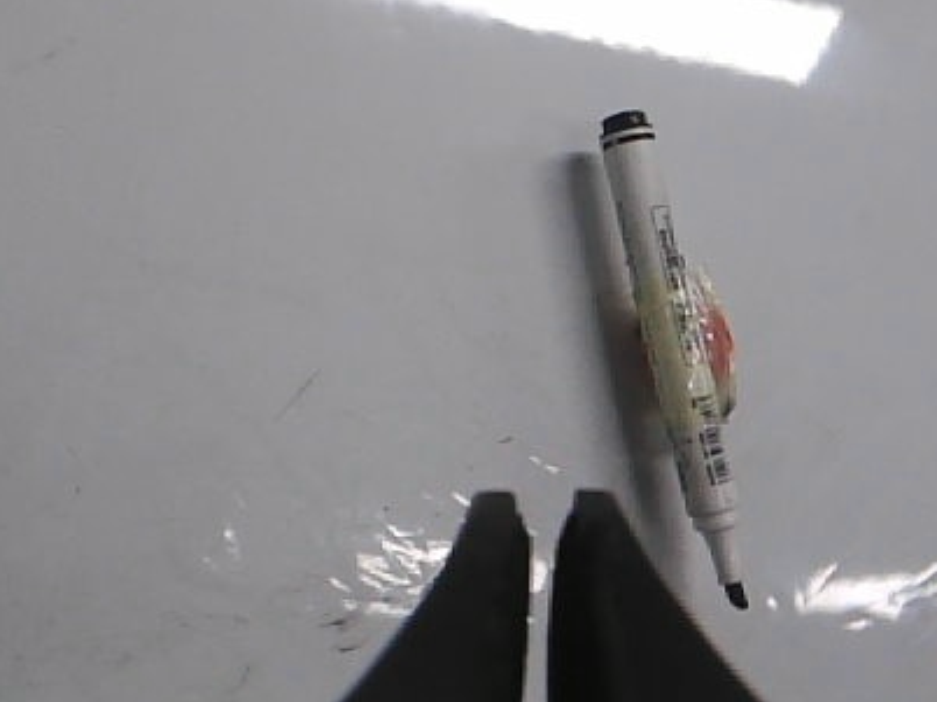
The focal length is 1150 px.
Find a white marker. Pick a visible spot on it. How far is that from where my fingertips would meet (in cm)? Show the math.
Where the fingertips would meet: pixel (544, 574), depth ~ 11.6 cm
White marker: pixel (665, 292), depth ~ 31.0 cm
Forward = object depth - fingertip depth = 31.0 - 11.6 = 19.4 cm
Right of the fingertips ~ 3.2 cm
Down from the fingertips ~ -2.1 cm
Total distance = sqrt(forward**2 + right**2 + down**2) = sqrt(19.4**2 + 3.2**2 + (-2.1)**2) = 19.8 cm
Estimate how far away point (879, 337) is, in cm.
36.3
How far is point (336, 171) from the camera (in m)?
0.30
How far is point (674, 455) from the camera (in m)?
0.31
